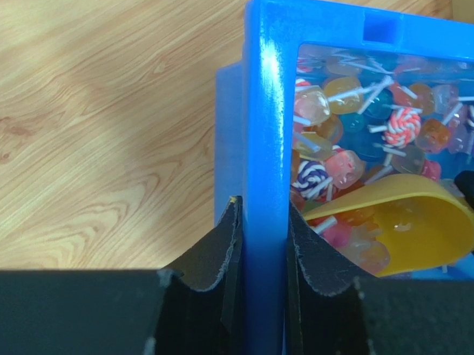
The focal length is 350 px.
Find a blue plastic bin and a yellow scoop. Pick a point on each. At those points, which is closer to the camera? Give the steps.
Blue plastic bin: pixel (395, 33), depth ≈ 10.6 cm
Yellow scoop: pixel (434, 230), depth ≈ 20.9 cm
Compare the depths: 10.6 < 20.9
Answer: blue plastic bin
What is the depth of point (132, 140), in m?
0.243
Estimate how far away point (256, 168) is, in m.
0.098
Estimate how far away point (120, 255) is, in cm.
25.1
